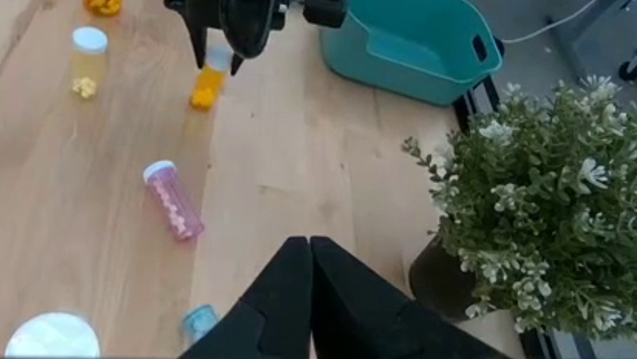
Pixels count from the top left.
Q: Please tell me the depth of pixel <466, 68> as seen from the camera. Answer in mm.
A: Close to 651 mm.
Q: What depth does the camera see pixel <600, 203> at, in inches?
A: The camera is 12.2 in from pixel <600, 203>.
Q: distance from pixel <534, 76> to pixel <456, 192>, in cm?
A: 275.0 cm or so.
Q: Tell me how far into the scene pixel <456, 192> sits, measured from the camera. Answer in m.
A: Maybe 0.338 m.
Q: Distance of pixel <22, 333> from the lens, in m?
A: 0.234 m from the camera.
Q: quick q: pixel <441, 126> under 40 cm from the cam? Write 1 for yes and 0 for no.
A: 0
